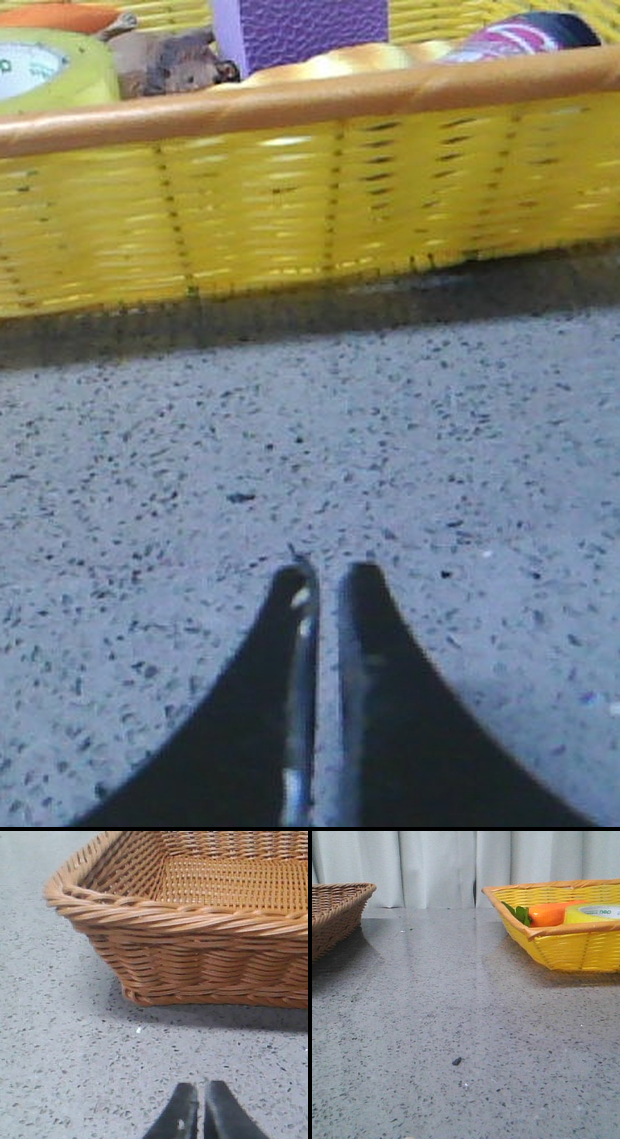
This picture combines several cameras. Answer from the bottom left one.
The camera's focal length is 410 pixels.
Is the gripper going to be short of the brown wicker basket located at (266, 940) even after moving 50 millimetres in the direction it points? Reply YES or NO.
YES
What's the left-right separation from the fingertips to the brown wicker basket located at (266, 940)? Tell me briefly.
Probably 31 millimetres to the right.
Compute the up-down displacement of the brown wicker basket located at (266, 940) from the gripper's pointing axis in the gripper's frame. Tell me briefly.
38 millimetres up in the wrist view.
